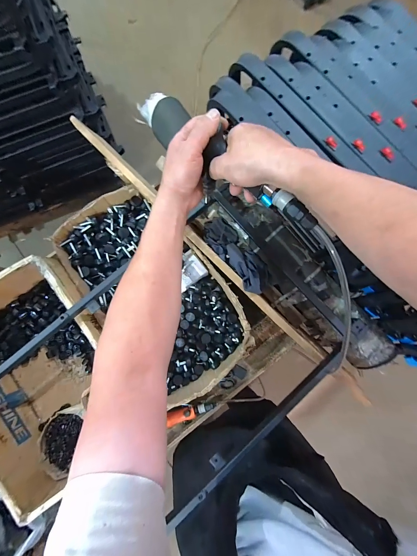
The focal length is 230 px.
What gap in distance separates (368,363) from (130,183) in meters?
0.791

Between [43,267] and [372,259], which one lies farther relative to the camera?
[43,267]

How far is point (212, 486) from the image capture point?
0.473 m

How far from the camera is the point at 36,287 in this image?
69.5 cm

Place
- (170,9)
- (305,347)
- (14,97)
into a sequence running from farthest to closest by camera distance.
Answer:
(170,9), (14,97), (305,347)

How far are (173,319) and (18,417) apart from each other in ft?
2.187

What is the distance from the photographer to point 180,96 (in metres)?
1.694

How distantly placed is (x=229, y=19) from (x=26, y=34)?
1.798m

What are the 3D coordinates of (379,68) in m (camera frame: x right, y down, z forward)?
(0.338, -0.414, 0.451)

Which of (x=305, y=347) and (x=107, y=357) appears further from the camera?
(x=305, y=347)

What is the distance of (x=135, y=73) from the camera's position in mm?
1735

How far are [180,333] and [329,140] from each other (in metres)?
0.575

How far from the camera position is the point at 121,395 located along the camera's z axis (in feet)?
0.785

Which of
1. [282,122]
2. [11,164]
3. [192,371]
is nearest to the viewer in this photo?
[282,122]

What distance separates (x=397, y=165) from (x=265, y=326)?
0.543 m

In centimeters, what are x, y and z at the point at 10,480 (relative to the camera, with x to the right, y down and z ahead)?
(-46.4, 47.2, 53.3)

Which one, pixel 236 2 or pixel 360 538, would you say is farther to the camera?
pixel 236 2

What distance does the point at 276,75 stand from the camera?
0.443m

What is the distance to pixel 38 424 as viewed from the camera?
2.182 ft

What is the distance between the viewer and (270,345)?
30.73 inches

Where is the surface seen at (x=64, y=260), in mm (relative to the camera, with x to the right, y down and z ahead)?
(-412, -50, 653)

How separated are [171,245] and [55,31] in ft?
4.212

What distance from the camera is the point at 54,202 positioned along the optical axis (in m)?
1.312
